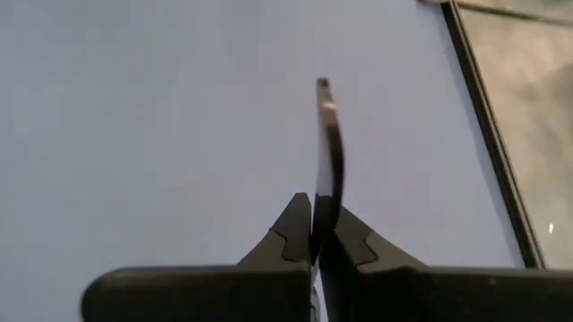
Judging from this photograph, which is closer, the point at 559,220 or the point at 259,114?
the point at 259,114

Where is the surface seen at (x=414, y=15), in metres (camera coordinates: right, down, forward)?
(0.232, -0.260, 0.521)

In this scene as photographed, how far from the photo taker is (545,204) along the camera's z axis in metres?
0.495

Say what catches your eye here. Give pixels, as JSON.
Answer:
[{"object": "dark spoon", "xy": [328, 142]}]

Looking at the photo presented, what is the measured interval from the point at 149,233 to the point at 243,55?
24.8cm

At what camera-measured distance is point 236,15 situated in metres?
0.405

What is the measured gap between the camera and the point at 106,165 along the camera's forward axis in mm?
303

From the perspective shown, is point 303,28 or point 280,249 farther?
point 303,28

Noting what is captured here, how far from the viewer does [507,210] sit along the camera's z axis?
44.8 cm

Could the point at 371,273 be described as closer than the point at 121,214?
Yes

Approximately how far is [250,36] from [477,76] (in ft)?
1.359

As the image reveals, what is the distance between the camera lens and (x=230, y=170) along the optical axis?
340 mm

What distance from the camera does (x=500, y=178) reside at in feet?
1.522

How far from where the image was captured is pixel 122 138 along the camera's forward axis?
0.315m

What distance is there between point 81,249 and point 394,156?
386mm

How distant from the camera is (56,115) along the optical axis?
30.3cm

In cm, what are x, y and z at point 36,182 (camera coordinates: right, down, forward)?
(-24.2, 2.2, 28.1)

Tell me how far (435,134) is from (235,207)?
0.327 meters
